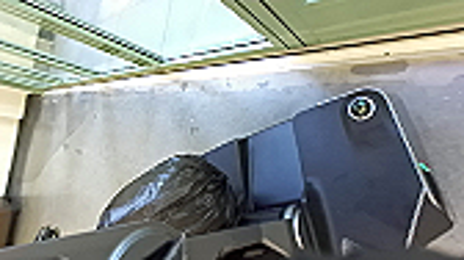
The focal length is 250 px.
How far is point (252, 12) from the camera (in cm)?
77.5
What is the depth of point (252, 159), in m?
0.768
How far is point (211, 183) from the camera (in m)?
0.566
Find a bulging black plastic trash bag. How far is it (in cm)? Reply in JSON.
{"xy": [180, 195], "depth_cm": 53.1}
